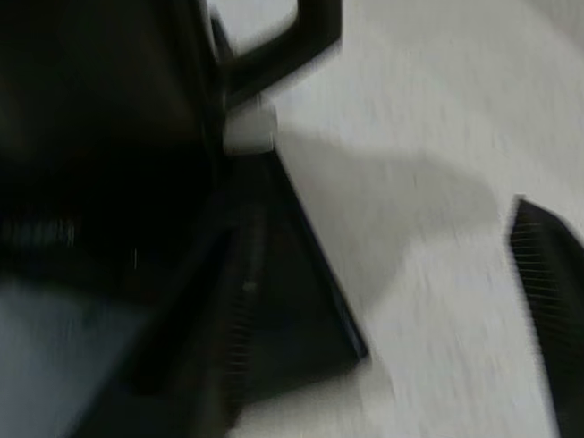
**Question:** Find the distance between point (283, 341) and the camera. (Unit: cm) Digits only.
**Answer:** 23.7

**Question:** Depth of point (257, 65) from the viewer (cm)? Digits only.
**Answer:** 26.3

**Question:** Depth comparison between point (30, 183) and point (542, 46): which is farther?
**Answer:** point (542, 46)

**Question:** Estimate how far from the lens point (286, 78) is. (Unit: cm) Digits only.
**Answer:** 26.6

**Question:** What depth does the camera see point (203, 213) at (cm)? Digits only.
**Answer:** 28.1

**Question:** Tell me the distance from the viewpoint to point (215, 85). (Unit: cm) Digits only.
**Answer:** 26.3

